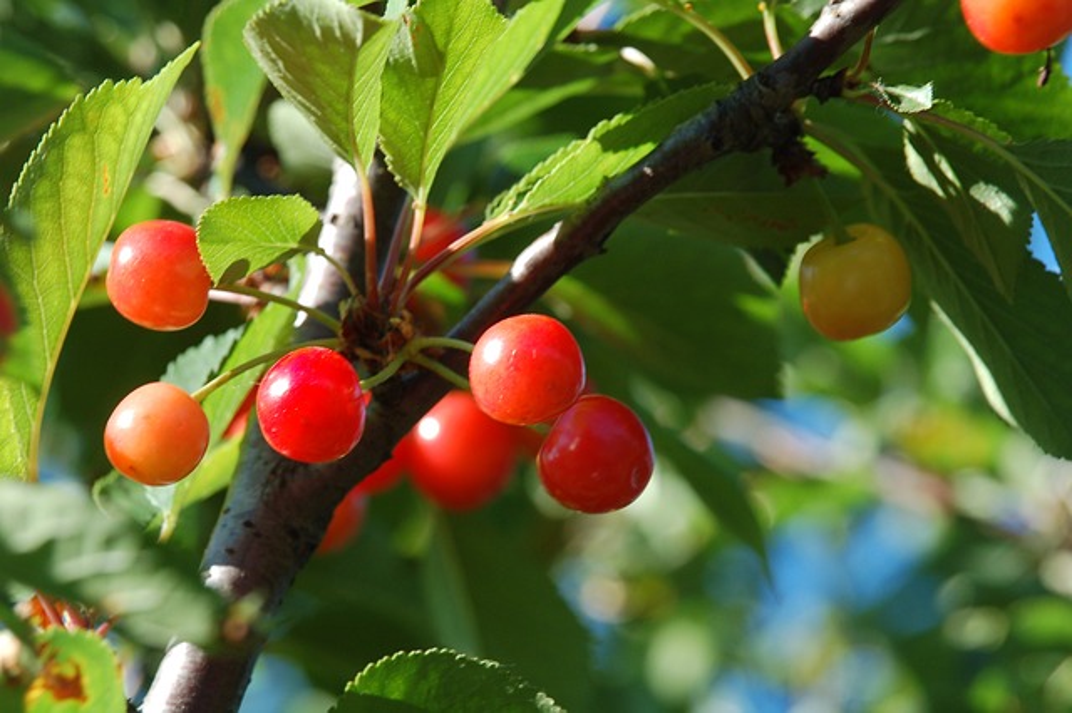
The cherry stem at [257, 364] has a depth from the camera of 0.328 metres.
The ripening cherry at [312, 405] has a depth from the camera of 0.309 metres.
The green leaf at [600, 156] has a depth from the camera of 0.324 metres.
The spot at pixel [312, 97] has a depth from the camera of 0.318 metres.
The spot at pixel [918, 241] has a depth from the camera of 0.360 metres.
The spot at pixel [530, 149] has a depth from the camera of 0.472 metres.
